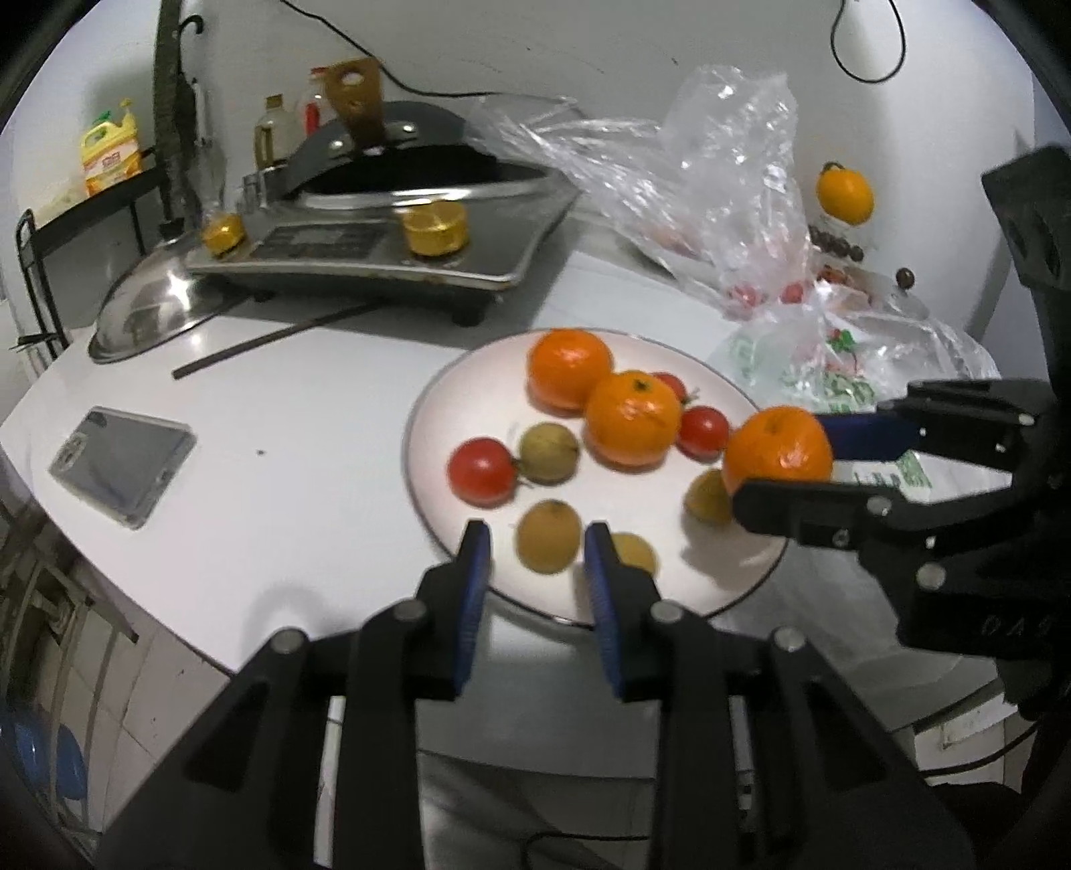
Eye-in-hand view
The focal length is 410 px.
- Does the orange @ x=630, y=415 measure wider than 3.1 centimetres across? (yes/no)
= yes
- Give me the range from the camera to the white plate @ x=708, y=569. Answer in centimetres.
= 15.3
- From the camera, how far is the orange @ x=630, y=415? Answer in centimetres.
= 17.1
